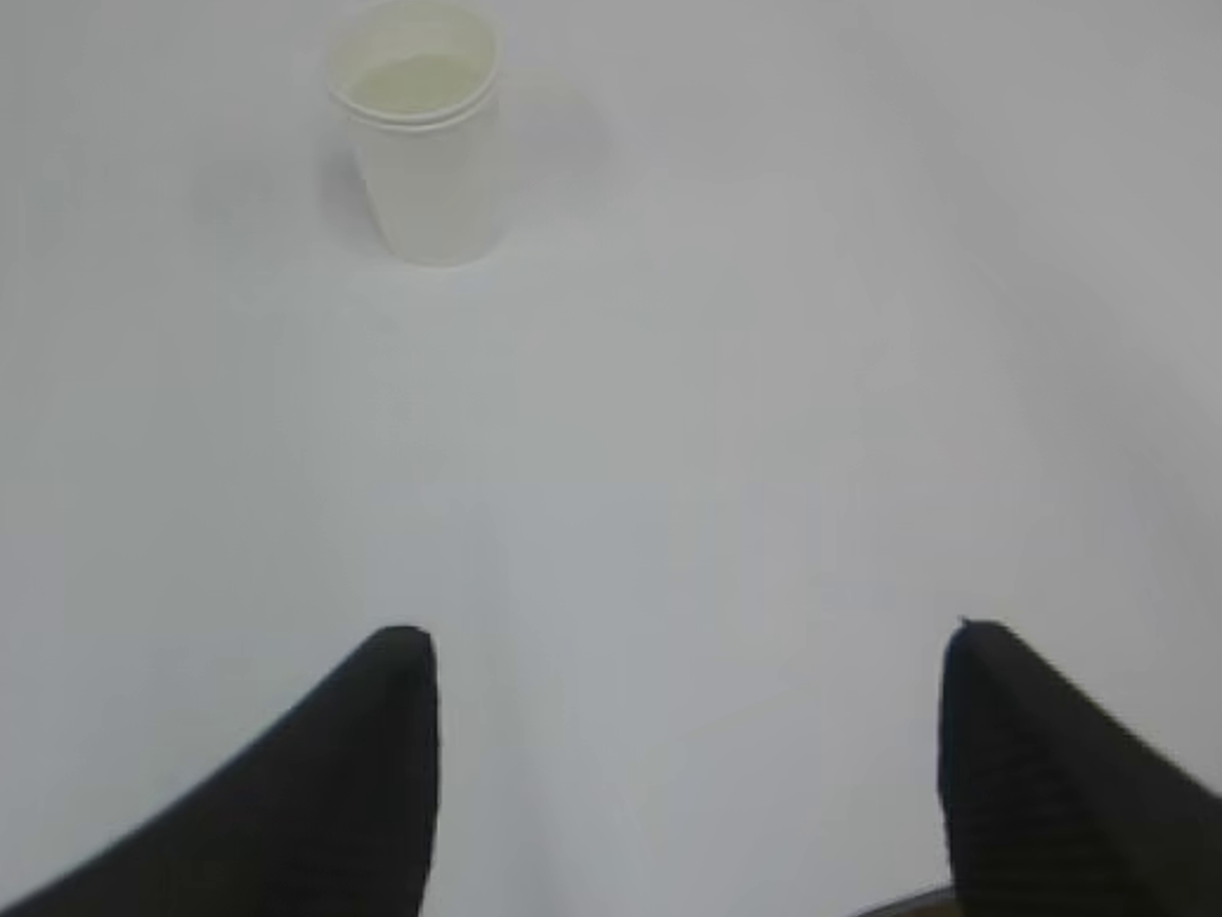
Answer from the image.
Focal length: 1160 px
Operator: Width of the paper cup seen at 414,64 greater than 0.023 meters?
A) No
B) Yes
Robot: B
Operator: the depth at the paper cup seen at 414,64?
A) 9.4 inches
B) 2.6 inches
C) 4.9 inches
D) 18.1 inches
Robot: D
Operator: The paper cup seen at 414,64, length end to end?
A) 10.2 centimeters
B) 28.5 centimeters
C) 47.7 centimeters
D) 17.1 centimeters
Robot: A
